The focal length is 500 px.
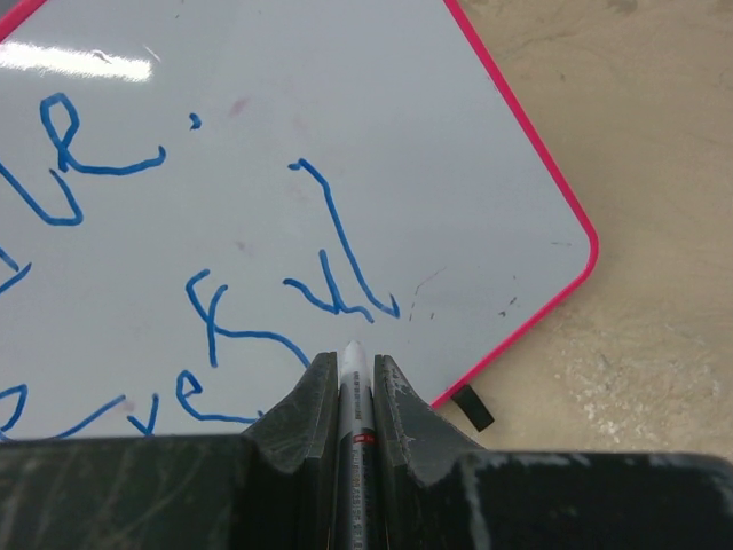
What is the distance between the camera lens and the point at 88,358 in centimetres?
25.4

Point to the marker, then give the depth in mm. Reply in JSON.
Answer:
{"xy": [353, 384], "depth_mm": 121}

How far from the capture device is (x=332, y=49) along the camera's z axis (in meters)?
0.249

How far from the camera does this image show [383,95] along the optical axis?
25.5 centimetres

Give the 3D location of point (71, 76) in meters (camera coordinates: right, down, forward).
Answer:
(-0.131, -0.088, 0.219)

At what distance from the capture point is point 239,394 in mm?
280

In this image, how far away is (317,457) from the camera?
7.5 cm

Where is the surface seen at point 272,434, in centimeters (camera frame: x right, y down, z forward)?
(-1.6, 2.7, 8.4)

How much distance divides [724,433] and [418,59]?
0.271 metres

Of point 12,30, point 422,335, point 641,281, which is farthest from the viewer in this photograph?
point 641,281

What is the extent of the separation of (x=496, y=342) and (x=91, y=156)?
0.242m

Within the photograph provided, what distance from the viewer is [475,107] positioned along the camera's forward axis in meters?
0.263

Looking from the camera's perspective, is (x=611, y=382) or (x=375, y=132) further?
(x=611, y=382)

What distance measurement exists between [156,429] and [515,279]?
22.3 cm

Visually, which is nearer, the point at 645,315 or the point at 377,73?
the point at 377,73

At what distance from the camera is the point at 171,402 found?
27.2 centimetres

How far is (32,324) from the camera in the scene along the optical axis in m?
0.244

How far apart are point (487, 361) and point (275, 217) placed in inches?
6.24
